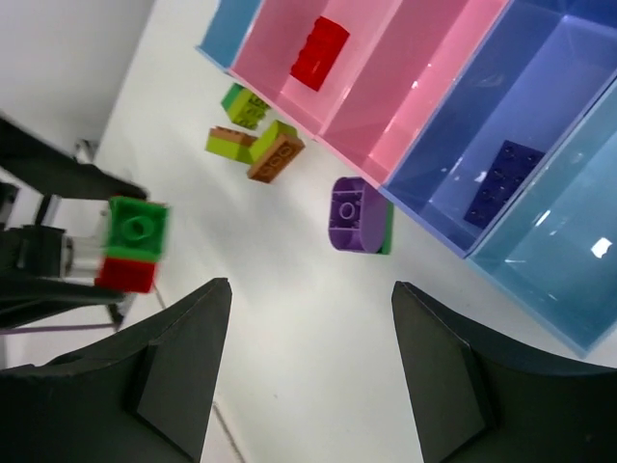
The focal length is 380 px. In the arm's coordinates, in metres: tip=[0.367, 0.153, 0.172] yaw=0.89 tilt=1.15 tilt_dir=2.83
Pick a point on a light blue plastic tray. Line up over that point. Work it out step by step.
Light blue plastic tray: pixel (549, 253)
Where the gripper would land: (459, 293)
Error right in the image ≈ 0.064 m
Error up in the image ≈ 0.026 m
Image right, in the arm's axes = (cos(yaw), sin(yaw)) = (cos(0.89), sin(0.89)) = (0.629, 0.777)
Image up, in the arm's axes = (-sin(yaw), cos(yaw)) = (-0.777, 0.629)
Move = error right · image right + error up · image up = 0.064 · (0.629, 0.777) + 0.026 · (-0.777, 0.629) = (0.020, 0.066) m
Goal = tip + move = (0.367, 0.153) + (0.020, 0.066) = (0.387, 0.219) m
Distance to move = √(0.020² + 0.066²) = 0.069 m
Lined up before moving (within 0.02 m)? 0.069 ≥ 0.02, so no
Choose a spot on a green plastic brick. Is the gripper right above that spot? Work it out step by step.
Green plastic brick: pixel (277, 129)
Where the gripper would land: (459, 293)
Error right in the image ≈ -0.162 m
Error up in the image ≈ 0.167 m
Image right, in the arm's axes = (cos(yaw), sin(yaw)) = (cos(0.89), sin(0.89)) = (0.629, 0.777)
Image up, in the arm's axes = (-sin(yaw), cos(yaw)) = (-0.777, 0.629)
Move = error right · image right + error up · image up = -0.162 · (0.629, 0.777) + 0.167 · (-0.777, 0.629) = (-0.232, -0.021) m
Goal = tip + move = (0.367, 0.153) + (-0.232, -0.021) = (0.135, 0.132) m
Distance to move = √((-0.232)² + (-0.021)²) = 0.233 m
Lined up (within 0.02 m)? 0.233 ≥ 0.02, so no
